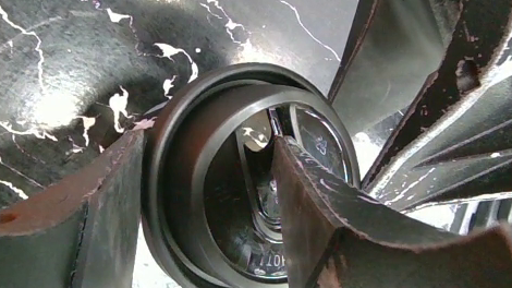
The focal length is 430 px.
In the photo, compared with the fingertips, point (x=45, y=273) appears lower.
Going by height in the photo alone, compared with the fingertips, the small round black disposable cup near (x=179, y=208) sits lower.
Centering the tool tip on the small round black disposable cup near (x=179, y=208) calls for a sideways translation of 1 centimeter to the left.
